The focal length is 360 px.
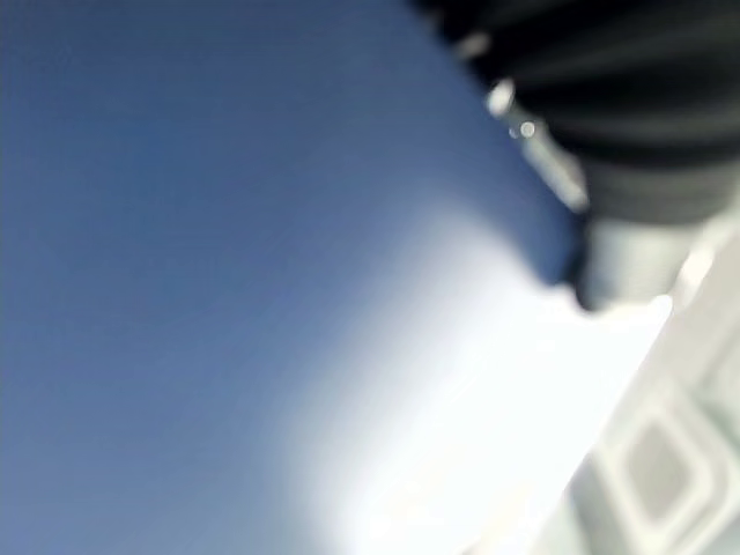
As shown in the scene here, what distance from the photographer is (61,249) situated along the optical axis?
70mm

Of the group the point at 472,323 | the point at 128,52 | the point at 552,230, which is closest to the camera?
the point at 128,52

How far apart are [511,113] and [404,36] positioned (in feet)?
0.107

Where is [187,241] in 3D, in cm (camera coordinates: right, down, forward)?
(-4.0, -1.2, 7.7)

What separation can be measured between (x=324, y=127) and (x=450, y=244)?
41 mm

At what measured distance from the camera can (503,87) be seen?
0.266 ft

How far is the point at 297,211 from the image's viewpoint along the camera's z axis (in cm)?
9.0

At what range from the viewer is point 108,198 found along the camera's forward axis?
0.071m

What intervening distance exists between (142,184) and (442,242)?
0.068 metres

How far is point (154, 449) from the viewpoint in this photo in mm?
91

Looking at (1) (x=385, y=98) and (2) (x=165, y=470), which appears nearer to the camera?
(1) (x=385, y=98)

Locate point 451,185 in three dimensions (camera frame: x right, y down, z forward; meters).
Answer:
(0.018, -0.027, 0.086)

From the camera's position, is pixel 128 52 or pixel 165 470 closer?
pixel 128 52

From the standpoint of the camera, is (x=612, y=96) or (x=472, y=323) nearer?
(x=612, y=96)

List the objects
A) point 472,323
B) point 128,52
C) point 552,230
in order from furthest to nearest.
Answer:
point 472,323
point 552,230
point 128,52

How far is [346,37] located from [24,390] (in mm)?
99

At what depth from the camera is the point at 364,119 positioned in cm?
8.2

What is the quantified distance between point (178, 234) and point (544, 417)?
0.169 meters

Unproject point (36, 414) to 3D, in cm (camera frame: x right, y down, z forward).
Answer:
(-7.2, 2.4, 7.6)

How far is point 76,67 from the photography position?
65mm

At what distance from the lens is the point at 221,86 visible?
7.2 centimetres

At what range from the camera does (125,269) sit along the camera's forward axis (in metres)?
0.075

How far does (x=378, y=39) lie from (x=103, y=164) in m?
0.061
